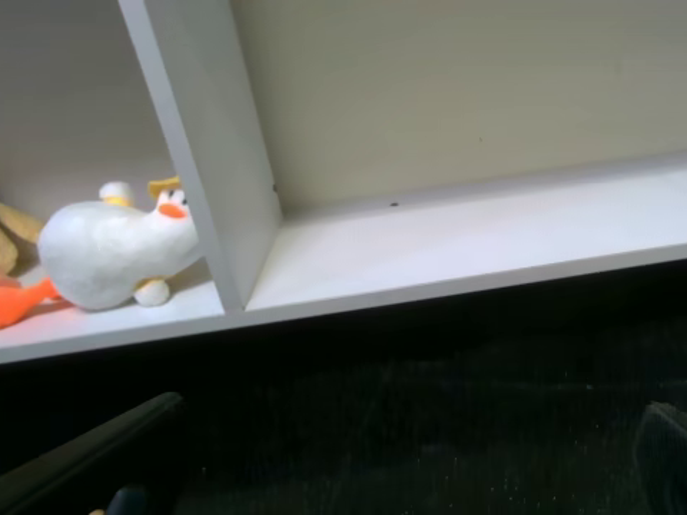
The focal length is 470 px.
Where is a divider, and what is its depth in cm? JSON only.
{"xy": [202, 158], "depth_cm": 27.0}
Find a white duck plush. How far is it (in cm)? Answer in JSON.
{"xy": [109, 251], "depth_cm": 29.7}
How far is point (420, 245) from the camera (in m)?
0.361
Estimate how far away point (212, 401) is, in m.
0.371
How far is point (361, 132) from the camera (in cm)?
42.0
